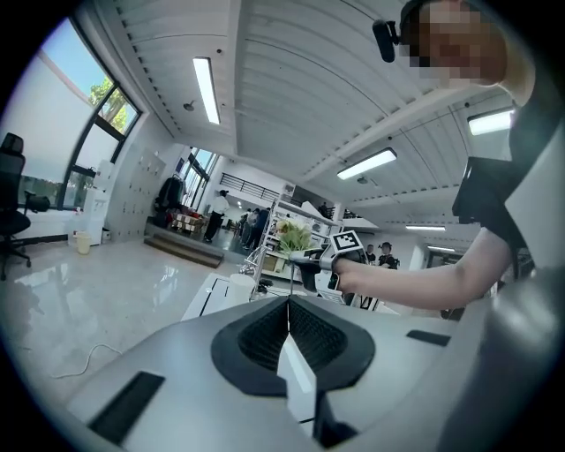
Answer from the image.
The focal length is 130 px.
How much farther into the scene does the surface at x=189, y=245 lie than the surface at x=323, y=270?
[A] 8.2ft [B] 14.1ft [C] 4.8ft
[A]
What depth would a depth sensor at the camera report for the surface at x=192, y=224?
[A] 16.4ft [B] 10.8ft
[B]
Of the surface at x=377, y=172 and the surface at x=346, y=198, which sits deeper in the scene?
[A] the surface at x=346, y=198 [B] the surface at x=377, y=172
[A]
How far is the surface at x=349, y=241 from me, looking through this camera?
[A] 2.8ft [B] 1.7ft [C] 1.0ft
[C]
